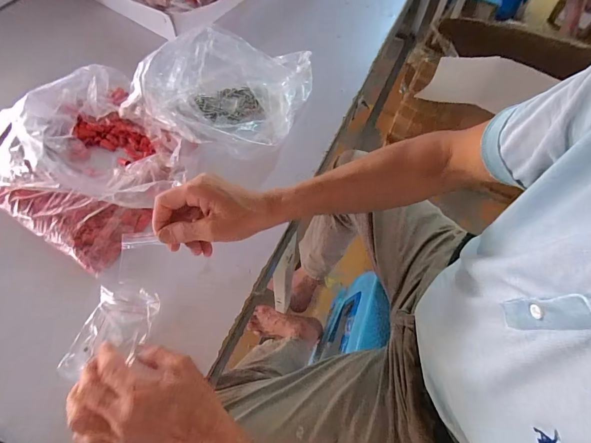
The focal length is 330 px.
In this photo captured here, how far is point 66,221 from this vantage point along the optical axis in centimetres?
42.1

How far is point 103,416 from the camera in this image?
298 mm

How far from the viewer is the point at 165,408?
0.981 feet

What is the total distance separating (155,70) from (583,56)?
1545 millimetres

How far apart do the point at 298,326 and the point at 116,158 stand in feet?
2.039

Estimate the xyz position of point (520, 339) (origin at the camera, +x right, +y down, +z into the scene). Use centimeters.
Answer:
(18.0, 9.4, 26.1)

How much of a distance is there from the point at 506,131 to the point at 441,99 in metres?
0.850

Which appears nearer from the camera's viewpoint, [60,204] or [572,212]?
[572,212]

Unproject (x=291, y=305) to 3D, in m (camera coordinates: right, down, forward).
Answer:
(-0.013, 0.249, 0.970)

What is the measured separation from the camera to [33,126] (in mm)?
351

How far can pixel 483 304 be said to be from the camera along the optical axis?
1.063ft

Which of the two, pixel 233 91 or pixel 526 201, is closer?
pixel 526 201

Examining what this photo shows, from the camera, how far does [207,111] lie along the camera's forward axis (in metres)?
0.549

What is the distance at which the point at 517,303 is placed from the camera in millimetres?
267

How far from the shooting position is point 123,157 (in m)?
0.509

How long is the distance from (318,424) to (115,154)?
51.6 cm

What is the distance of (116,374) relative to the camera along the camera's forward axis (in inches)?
12.25

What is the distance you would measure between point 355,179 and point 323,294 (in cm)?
86.8

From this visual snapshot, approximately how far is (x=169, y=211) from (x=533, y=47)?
1442mm

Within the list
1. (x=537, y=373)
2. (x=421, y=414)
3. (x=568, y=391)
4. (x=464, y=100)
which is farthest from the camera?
(x=464, y=100)

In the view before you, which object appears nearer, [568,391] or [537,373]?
[568,391]

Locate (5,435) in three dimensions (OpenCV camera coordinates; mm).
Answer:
(-299, 221, 337)

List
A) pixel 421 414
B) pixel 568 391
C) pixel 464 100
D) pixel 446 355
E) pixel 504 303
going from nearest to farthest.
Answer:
pixel 568 391
pixel 504 303
pixel 446 355
pixel 421 414
pixel 464 100
